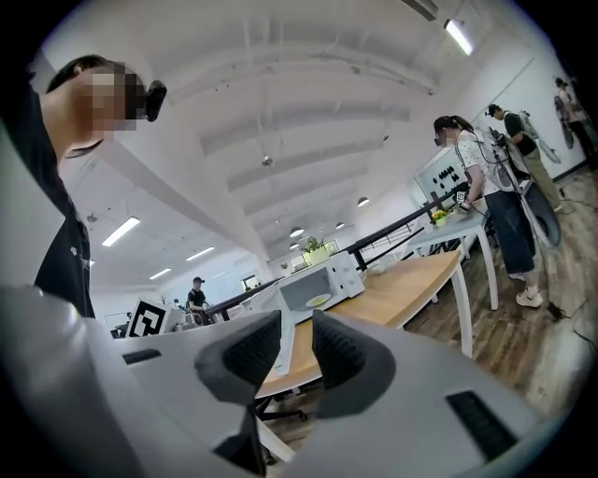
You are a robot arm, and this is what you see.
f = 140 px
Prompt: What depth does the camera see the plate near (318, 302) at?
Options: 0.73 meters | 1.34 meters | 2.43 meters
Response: 0.73 meters

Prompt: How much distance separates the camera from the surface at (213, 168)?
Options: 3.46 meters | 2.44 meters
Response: 2.44 meters

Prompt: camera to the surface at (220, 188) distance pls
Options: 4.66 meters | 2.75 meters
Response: 2.75 meters

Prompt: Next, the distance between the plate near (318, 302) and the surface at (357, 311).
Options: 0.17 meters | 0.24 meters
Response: 0.24 meters

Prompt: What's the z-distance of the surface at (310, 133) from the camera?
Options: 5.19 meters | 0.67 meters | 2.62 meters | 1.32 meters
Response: 2.62 meters

